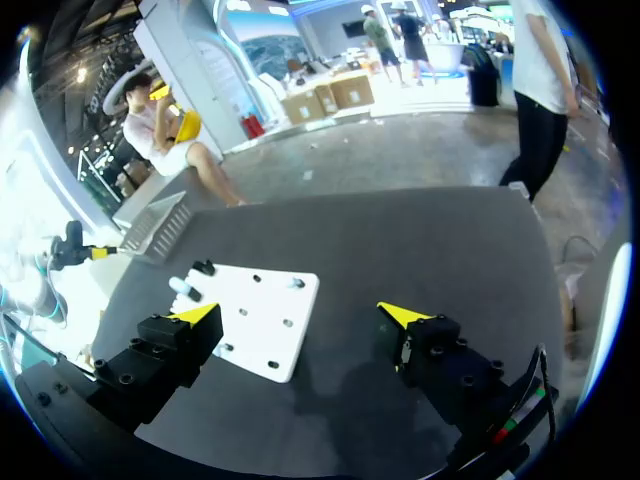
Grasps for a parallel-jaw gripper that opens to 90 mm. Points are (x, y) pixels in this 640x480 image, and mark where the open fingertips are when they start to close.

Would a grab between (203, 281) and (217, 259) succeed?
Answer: Yes

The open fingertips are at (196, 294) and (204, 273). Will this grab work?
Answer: No

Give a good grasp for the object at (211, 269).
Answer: [[200, 281], [215, 261]]

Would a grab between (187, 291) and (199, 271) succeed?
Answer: No

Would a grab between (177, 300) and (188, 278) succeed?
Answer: Yes

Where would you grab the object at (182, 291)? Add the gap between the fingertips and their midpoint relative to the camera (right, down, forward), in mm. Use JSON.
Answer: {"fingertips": [[182, 301], [192, 281]], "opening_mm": 46, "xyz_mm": [-231, 111, 350]}

